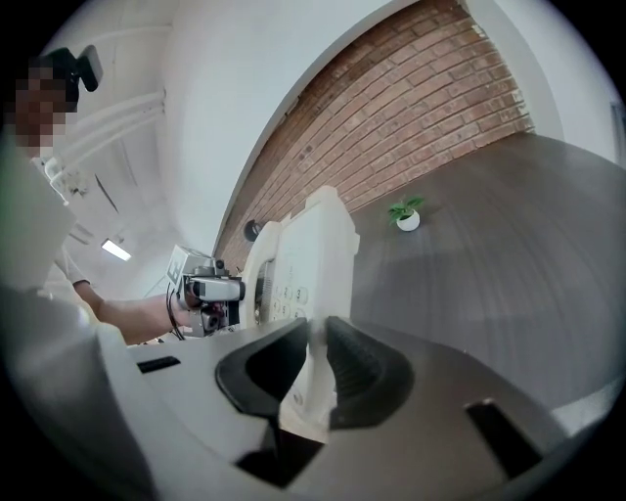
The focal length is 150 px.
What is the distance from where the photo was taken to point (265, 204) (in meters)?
1.20

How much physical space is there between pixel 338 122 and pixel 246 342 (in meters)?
0.85

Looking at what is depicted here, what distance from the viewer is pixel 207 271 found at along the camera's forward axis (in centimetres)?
22.3

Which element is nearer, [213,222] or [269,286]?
[269,286]

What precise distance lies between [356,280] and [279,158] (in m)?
0.89

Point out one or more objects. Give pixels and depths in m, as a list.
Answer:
- telephone (307, 263): 0.130 m

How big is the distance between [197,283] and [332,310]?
0.655 feet

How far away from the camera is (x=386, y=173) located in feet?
2.13

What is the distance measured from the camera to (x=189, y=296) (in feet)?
0.60

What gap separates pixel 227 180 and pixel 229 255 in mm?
1953

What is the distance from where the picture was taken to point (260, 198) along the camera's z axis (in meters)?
1.18

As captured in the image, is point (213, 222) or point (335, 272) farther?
point (213, 222)

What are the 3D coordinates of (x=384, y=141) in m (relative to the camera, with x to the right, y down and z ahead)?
(0.312, -0.486, 0.560)

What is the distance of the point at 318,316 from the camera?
11.0 cm

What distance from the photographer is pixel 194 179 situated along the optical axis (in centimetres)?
124.1

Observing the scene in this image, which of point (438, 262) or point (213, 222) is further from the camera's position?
point (213, 222)

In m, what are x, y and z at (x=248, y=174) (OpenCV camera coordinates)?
(-0.545, -0.578, 1.052)

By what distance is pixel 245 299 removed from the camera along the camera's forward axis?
0.568 feet
